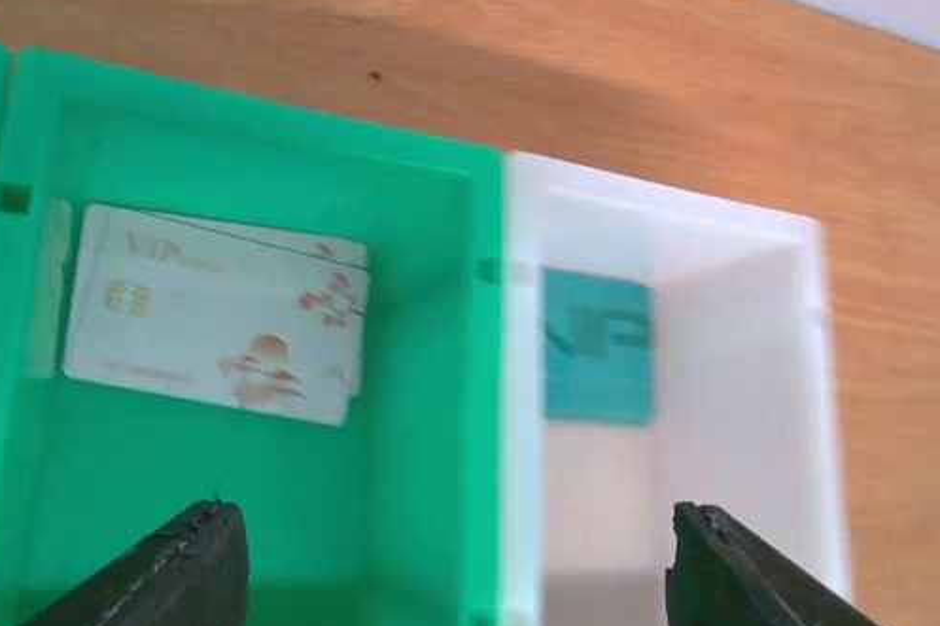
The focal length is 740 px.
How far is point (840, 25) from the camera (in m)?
0.403
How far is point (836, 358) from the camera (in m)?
0.352
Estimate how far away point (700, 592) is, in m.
0.090
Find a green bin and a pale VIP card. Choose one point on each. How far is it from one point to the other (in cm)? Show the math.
Green bin: pixel (371, 513), depth ≈ 23.9 cm
Pale VIP card: pixel (186, 311), depth ≈ 23.2 cm
Gap across the image ≈ 8.7 cm
Depth gap = 23.9 - 23.2 = 0.7 cm
Total distance = sqrt(gap across the image^2 + depth gap^2) = sqrt(8.7^2 + 0.7^2) = 8.7 cm
